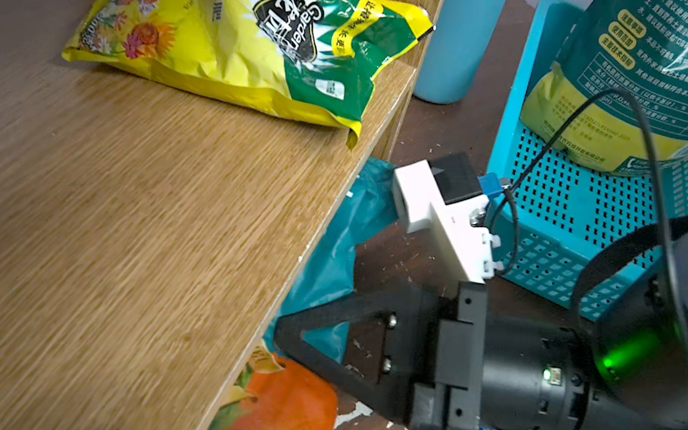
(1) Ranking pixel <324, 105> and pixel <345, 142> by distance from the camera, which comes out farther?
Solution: pixel <345, 142>
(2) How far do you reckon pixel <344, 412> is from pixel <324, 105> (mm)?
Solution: 213 mm
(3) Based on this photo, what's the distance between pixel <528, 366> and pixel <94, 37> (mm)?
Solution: 240 mm
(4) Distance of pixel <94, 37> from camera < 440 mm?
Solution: yes
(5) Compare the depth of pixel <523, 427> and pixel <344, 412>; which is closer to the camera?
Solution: pixel <523, 427>
